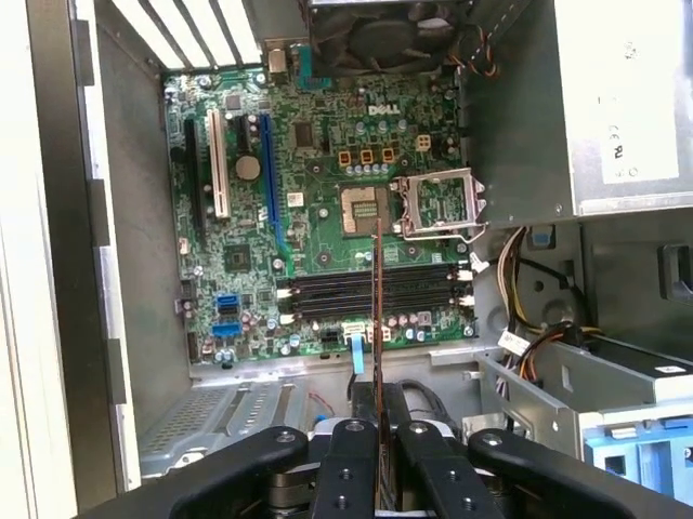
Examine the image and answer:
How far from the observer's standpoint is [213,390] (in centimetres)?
34.9

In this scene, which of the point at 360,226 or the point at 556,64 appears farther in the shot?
the point at 360,226

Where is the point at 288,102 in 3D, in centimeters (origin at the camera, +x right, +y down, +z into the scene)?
(-4.9, -13.6, 35.7)

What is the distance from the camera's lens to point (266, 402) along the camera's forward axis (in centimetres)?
31.0

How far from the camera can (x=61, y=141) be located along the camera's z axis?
199mm

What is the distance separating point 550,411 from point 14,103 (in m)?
0.470

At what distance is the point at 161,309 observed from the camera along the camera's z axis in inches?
12.50

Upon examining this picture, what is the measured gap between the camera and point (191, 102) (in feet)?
1.157

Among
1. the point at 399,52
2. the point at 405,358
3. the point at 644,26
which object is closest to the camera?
the point at 644,26

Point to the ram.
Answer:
[378,325]

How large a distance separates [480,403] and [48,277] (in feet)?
1.278

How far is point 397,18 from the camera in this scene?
0.241 m

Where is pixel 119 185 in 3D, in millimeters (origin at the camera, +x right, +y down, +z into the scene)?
(-145, -50, 270)

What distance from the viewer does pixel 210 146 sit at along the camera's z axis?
0.340 meters

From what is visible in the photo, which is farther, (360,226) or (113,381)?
(360,226)

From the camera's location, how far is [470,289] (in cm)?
35.3

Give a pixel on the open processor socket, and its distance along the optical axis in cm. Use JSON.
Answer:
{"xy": [363, 207], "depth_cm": 36.1}

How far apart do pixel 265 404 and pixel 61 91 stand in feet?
0.735

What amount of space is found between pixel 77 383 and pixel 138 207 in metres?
0.135
